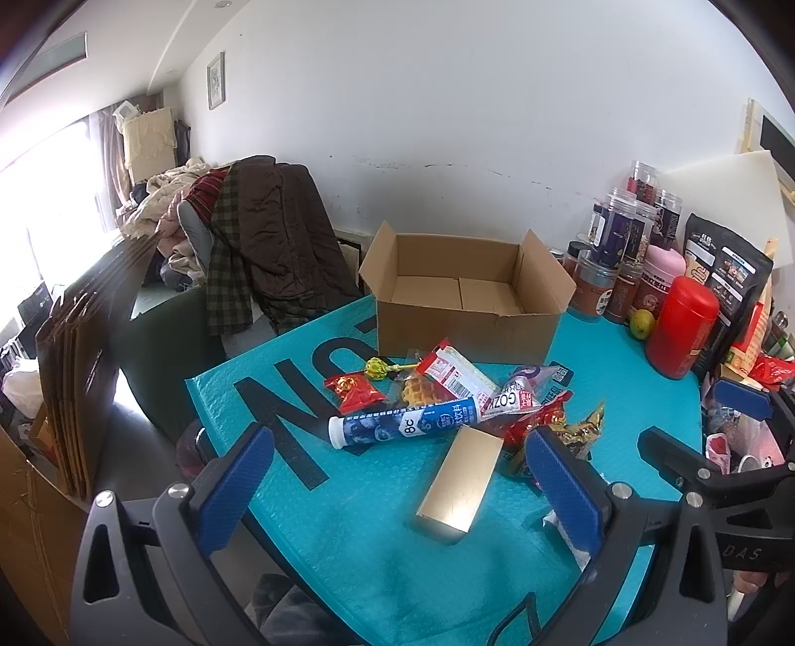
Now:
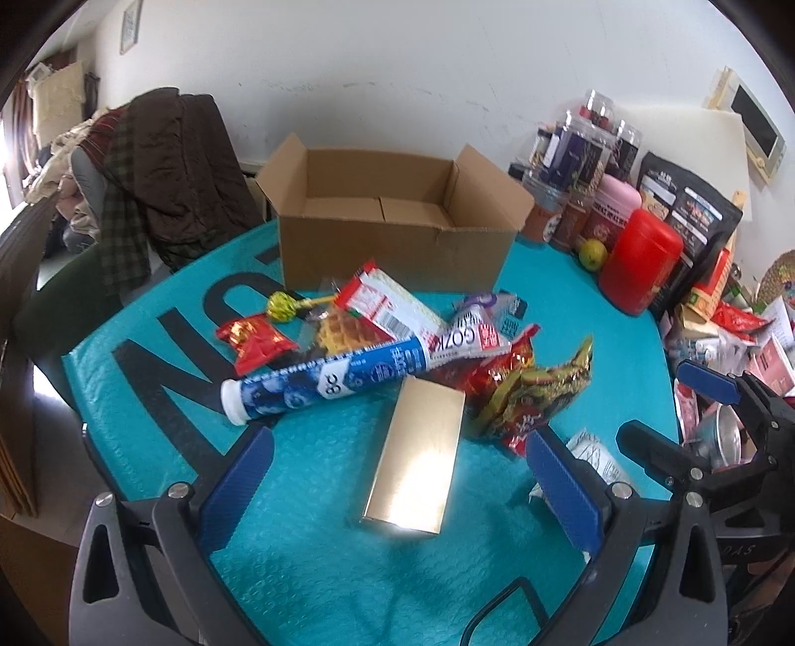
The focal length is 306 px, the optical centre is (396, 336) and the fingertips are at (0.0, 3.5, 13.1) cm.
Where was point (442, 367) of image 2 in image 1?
[490, 421]
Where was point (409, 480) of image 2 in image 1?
[452, 493]
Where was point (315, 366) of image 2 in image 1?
[399, 413]
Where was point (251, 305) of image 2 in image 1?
[352, 365]
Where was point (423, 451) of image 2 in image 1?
[465, 476]
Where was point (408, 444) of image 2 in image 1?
[455, 470]
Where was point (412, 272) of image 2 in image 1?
[477, 347]
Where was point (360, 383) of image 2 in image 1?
[429, 427]
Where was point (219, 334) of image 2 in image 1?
[327, 383]
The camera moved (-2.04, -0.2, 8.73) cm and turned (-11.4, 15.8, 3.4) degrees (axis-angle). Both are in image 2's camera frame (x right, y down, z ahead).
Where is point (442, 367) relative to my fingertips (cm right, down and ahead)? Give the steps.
In image 1: (490, 421)
Lens distortion: too large to triangulate
Depth ≈ 22.3 cm
Right of the camera = (x - centre x) * depth / focal length = (442 - 396) * 22.3 / 306 = 3.4 cm
Down from the camera = (y - centre y) * depth / focal length = (367 - 336) * 22.3 / 306 = 2.3 cm
From the fingertips = (right, down, depth) - fingertips = (3.4, 2.3, 22.3) - (0.0, 3.5, 13.1) = (3.4, -1.2, 9.2) cm
Would closing now pinch that exact spot? no
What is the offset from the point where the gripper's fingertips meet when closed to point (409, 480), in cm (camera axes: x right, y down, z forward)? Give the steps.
In image 1: (452, 493)
Lens distortion: too large to triangulate
Depth ≈ 16.0 cm
Right of the camera ≈ 0.8 cm
Down from the camera ≈ 8.2 cm
From the fingertips = (right, down, depth) - fingertips = (0.8, 8.2, 16.0) - (0.0, 3.5, 13.1) = (0.8, 4.7, 2.9) cm
Would closing now pinch that exact spot? no
